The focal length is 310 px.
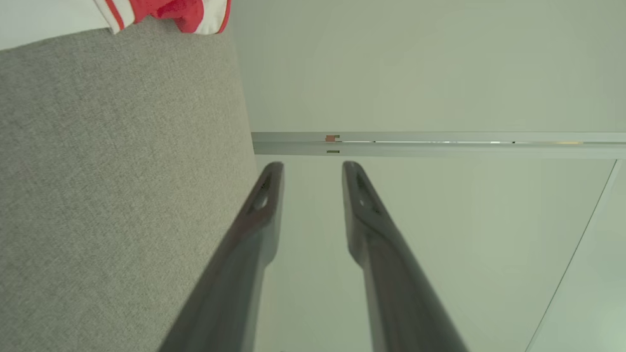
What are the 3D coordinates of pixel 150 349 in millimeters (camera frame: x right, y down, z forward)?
(-121, 130, 232)

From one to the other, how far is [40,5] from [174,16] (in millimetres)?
91

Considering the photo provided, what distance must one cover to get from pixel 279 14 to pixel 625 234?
1182 mm

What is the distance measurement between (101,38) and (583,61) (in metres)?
0.89

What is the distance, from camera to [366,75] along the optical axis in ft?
2.35

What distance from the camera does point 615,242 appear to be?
0.95 m

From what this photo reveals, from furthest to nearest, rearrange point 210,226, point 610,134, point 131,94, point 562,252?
point 562,252 > point 610,134 > point 210,226 > point 131,94

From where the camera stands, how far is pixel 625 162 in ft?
2.64

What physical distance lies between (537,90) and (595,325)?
1037mm

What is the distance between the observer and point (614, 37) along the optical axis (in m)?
0.63

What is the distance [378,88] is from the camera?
28.91 inches

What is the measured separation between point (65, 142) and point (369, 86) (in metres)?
0.67

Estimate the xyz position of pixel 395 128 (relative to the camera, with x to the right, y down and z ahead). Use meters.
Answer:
(0.213, -0.123, 0.798)

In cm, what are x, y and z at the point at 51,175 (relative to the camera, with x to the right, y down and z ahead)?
(-12.9, 0.0, 14.5)

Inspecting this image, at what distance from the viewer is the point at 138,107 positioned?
202 mm

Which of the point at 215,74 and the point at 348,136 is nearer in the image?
the point at 215,74

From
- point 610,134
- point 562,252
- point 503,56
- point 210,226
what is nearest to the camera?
point 210,226

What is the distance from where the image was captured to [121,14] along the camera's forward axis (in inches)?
6.63

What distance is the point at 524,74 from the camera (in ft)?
2.27

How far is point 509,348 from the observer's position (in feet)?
4.25

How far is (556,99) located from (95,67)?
90.1 centimetres

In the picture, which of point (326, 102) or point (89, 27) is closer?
point (89, 27)
